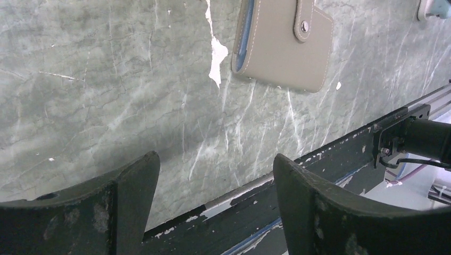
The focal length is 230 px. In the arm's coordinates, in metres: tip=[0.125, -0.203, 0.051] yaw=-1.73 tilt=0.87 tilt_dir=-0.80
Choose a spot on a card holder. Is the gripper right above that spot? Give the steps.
Card holder: pixel (282, 46)
Going straight down, the gripper lands at: (185, 139)
Error right in the picture ≈ 0.082 m
Error up in the picture ≈ 0.076 m
Picture right, in the arm's axes = (cos(yaw), sin(yaw)) = (cos(-1.73), sin(-1.73)) = (-0.159, -0.987)
Picture up, in the arm's axes = (-sin(yaw), cos(yaw)) = (0.987, -0.159)
Move = error right · picture right + error up · picture up = 0.082 · (-0.159, -0.987) + 0.076 · (0.987, -0.159) = (0.062, -0.093) m
Target = tip + move = (0.125, -0.203) + (0.062, -0.093) = (0.187, -0.296) m
Length of the move = √(0.062² + (-0.093)²) = 0.112 m
Lined up (within 0.02 m)? 0.112 ≥ 0.02, so no
